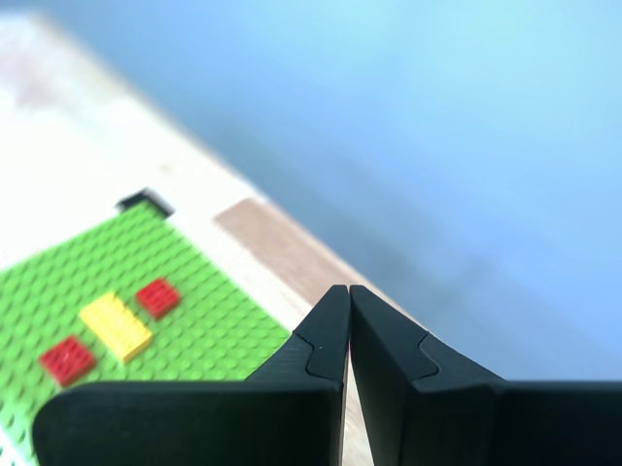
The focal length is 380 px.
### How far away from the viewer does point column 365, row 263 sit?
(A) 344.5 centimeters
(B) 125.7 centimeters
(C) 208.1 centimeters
B

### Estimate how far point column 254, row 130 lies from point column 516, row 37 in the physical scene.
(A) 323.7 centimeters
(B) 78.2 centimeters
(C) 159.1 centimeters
B

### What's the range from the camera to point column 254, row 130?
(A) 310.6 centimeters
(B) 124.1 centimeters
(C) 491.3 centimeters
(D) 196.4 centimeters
B

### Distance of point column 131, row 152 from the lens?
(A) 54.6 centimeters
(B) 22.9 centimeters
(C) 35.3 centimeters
A

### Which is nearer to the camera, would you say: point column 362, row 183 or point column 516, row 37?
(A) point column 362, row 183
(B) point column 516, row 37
B

